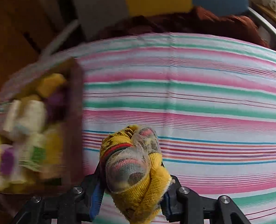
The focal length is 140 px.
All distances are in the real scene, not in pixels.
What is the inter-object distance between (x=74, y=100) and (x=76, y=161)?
0.101 meters

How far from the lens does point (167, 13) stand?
685 mm

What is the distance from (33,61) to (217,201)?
54.56 inches

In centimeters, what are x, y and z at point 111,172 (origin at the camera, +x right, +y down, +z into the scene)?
(-1.6, 3.6, 7.9)

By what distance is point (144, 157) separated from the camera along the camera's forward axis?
0.085 metres

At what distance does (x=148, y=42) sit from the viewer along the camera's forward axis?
35.0 centimetres

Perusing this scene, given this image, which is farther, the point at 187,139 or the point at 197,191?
the point at 187,139

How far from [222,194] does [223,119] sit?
0.112 metres

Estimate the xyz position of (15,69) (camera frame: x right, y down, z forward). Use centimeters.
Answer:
(-94.5, -36.9, 76.8)

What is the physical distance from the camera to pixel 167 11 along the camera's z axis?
676mm

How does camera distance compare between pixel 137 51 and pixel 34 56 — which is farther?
pixel 34 56

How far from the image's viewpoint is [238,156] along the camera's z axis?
0.522 ft

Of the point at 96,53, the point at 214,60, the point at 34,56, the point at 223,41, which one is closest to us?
the point at 214,60

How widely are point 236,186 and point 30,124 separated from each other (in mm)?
370

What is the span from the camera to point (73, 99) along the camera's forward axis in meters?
0.215

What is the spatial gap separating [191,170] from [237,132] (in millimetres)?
98

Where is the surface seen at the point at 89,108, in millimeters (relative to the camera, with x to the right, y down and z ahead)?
(-93, -9, 265)

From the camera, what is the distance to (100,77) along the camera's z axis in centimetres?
30.9

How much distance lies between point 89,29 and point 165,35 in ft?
2.535

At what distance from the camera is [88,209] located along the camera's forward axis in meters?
0.060

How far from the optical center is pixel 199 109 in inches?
8.41

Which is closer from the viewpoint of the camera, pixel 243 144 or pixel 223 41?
pixel 243 144

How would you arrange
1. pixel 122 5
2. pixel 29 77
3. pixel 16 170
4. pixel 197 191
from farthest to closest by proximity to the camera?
1. pixel 122 5
2. pixel 29 77
3. pixel 16 170
4. pixel 197 191
